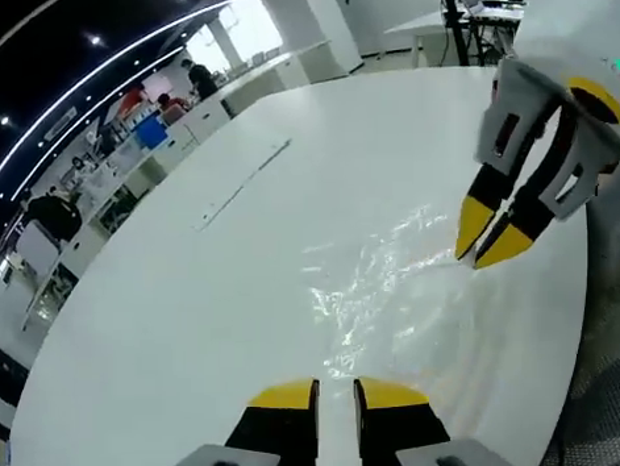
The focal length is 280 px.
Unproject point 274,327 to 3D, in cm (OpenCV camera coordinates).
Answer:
(-3.9, 9.9, 28.2)

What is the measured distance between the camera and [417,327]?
0.22 m

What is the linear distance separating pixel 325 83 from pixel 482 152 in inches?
37.13

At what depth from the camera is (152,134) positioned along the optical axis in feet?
6.66

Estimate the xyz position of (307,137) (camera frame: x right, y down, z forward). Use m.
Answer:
(-0.008, -0.212, 0.596)

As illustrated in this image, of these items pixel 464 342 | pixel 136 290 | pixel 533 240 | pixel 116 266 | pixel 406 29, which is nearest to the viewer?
pixel 533 240

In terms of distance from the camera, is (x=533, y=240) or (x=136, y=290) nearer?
(x=533, y=240)

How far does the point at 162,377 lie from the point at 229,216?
0.30 metres

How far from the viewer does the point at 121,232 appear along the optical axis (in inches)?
31.61

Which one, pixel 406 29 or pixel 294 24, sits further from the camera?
pixel 294 24

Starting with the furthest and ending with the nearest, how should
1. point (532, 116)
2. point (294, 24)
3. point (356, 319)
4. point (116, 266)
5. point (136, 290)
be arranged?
point (294, 24) > point (116, 266) > point (136, 290) > point (356, 319) > point (532, 116)

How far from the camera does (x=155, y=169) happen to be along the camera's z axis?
2208mm

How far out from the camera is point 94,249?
169.6 centimetres

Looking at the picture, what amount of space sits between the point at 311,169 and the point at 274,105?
0.61 m

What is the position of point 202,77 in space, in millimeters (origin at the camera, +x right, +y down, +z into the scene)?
(-1645, -2338, 3474)

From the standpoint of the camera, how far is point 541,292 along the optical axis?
17.8 centimetres

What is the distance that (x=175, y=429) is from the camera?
0.23 m

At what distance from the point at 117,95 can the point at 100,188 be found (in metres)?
4.88

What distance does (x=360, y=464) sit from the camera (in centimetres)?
15.4

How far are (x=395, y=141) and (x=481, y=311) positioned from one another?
327mm

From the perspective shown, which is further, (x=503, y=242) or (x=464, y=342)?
(x=464, y=342)

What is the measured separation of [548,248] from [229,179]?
60.1 cm

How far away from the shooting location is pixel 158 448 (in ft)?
0.72
